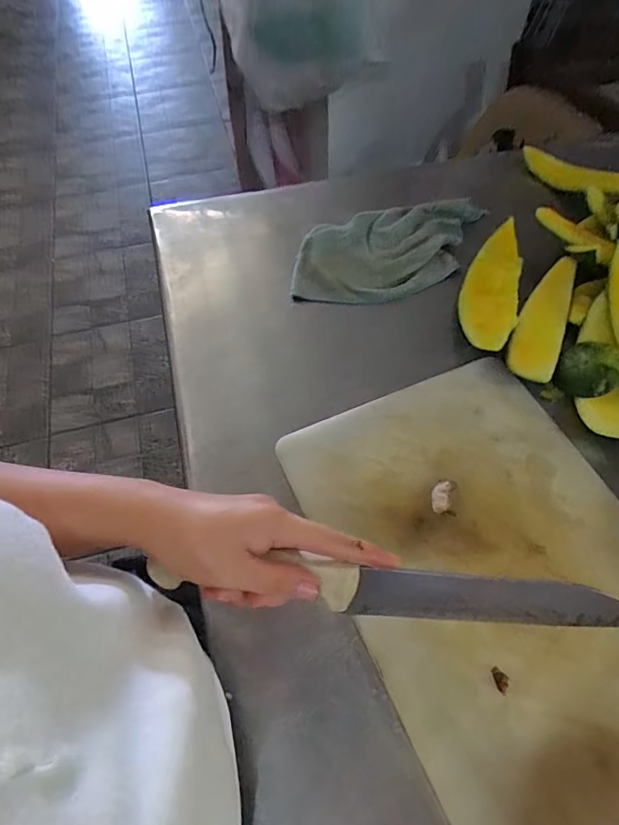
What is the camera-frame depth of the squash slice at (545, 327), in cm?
50.0
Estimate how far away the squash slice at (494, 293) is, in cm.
50.5
